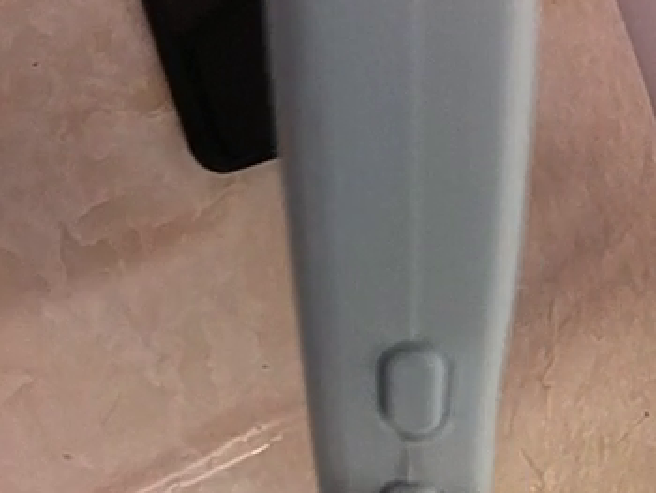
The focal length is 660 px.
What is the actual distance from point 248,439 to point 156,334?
0.056 m

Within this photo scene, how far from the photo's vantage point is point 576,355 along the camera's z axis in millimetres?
442

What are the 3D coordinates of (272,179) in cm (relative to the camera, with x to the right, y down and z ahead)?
(-2.4, -2.9, 28.3)

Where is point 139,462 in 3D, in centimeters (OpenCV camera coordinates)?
(-6.7, 7.6, 22.1)

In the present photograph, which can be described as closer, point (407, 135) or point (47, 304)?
point (407, 135)

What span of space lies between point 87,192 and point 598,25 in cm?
54.2

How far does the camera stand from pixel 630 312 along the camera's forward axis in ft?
1.704

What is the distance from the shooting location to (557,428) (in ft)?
1.343

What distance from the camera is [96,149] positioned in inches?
9.00

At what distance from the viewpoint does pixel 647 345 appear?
53.7 centimetres

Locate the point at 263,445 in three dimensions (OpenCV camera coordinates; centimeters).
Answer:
(-2.6, 8.0, 25.8)

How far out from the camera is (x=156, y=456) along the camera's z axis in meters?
0.226

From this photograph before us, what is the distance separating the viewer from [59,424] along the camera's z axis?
204 millimetres

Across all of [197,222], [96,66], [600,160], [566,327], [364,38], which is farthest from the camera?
[600,160]

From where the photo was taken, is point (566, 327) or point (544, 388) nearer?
point (544, 388)

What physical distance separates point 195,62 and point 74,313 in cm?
10.8

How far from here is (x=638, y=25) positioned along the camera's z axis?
708mm

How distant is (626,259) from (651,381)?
0.369ft

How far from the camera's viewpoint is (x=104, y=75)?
0.235m

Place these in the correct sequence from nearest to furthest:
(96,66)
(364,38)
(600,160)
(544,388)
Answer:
(364,38)
(96,66)
(544,388)
(600,160)

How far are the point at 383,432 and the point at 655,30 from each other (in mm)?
801

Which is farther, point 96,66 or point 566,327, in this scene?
point 566,327

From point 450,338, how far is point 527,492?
0.381 m
